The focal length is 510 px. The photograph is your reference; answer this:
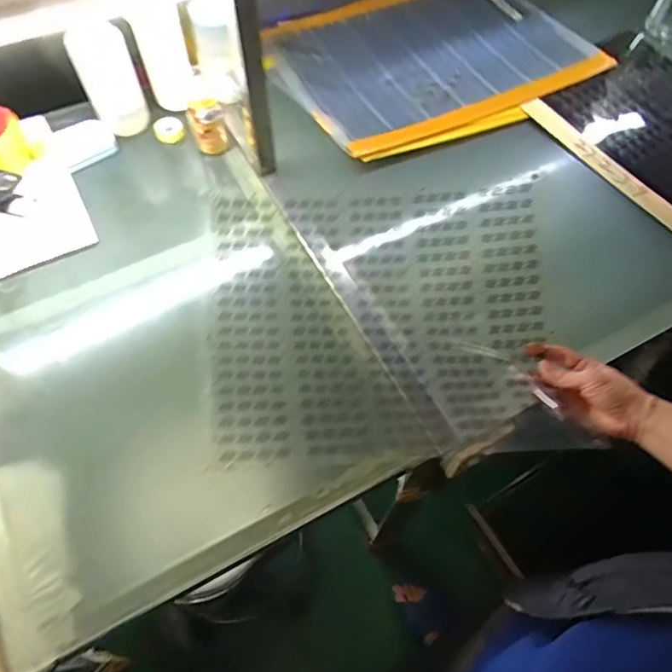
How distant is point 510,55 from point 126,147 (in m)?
0.727

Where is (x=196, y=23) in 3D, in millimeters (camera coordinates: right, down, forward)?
(-216, -484, 819)

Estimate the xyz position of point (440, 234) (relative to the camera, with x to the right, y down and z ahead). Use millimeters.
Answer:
(124, -120, 608)

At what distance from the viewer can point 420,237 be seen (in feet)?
1.988

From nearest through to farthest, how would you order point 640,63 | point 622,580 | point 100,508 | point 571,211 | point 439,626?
point 622,580 < point 100,508 < point 571,211 < point 640,63 < point 439,626

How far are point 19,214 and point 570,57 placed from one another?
987 millimetres

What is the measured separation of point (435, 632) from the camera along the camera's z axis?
117.1cm

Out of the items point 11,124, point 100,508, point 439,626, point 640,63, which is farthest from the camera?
point 439,626

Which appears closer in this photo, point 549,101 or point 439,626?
point 549,101

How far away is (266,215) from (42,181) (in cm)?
42.1

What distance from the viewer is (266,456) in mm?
444

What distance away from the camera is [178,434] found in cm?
61.5

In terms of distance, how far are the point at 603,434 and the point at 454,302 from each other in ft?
0.700

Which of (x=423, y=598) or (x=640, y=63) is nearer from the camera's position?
(x=640, y=63)

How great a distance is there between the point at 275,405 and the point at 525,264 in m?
0.328

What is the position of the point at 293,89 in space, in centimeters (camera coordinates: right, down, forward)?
(-7.4, -43.6, 92.5)

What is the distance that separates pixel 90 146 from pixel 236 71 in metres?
0.285

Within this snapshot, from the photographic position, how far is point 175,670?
109.7cm

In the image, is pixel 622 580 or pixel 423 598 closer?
pixel 622 580

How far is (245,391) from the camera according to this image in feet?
1.614

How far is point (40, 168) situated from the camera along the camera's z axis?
80.4cm

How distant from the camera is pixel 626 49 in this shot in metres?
1.064

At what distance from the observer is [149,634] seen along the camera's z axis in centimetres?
109.1
